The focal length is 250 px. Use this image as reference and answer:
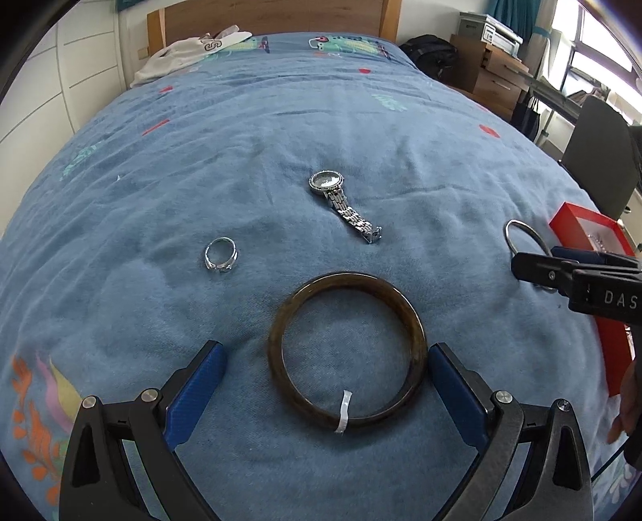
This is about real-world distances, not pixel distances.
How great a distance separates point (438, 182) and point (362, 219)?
88 mm

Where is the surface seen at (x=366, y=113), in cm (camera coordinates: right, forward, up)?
(5.1, 26.0, 20.0)

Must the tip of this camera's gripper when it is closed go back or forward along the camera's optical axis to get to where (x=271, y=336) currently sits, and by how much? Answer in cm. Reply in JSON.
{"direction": "back", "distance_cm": 2.6}

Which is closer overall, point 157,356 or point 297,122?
point 157,356

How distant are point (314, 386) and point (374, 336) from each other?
0.118ft

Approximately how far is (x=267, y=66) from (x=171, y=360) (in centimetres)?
72.6

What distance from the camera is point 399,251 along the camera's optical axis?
5.39 inches

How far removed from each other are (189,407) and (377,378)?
79 mm

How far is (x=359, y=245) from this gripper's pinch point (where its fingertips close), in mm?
54

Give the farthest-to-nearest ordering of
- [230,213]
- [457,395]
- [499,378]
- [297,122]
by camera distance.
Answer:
[297,122] → [230,213] → [499,378] → [457,395]

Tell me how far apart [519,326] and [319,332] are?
0.394ft

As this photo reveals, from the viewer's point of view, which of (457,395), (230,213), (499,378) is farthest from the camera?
(230,213)

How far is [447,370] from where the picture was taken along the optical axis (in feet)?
0.28

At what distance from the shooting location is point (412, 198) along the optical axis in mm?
163

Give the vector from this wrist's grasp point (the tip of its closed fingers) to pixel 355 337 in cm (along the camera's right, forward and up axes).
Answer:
(1.4, -1.9, 0.5)

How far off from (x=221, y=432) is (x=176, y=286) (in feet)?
0.26

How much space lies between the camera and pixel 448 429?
87mm

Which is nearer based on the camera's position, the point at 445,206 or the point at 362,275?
the point at 362,275

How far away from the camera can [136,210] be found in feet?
0.47

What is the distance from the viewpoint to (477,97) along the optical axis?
108.7 centimetres

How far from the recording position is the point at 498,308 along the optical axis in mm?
120

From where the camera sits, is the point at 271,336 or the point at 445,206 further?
the point at 445,206

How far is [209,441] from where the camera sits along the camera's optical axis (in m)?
0.08

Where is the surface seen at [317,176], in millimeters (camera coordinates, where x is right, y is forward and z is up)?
(-6, 167, 69)

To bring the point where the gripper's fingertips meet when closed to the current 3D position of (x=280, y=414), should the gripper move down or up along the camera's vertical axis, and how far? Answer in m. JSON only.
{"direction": "down", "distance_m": 0.025}

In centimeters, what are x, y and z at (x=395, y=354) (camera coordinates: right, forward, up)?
(3.2, 10.8, -3.8)

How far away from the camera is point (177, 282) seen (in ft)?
0.38
